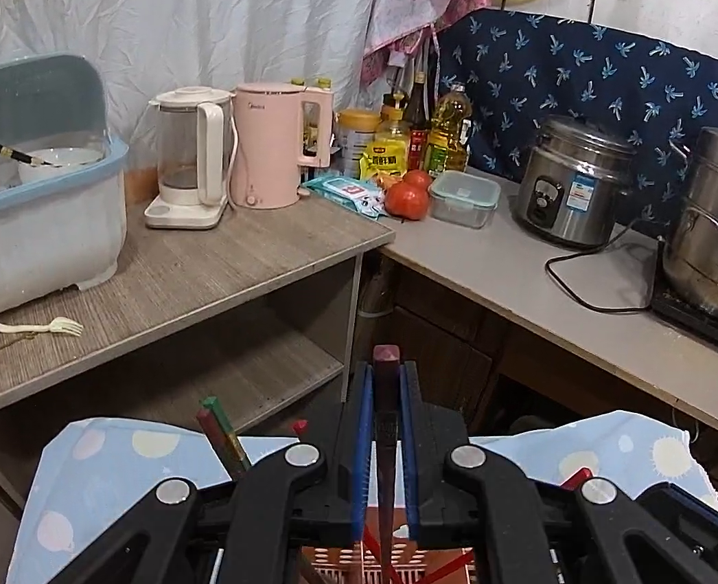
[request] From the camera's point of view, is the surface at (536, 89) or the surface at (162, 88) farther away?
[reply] surface at (536, 89)
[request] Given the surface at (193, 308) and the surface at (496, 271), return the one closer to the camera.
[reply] surface at (193, 308)
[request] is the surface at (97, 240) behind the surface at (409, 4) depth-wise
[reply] no
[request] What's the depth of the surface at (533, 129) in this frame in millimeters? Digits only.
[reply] 1079
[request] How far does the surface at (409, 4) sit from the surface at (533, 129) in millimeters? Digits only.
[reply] 507
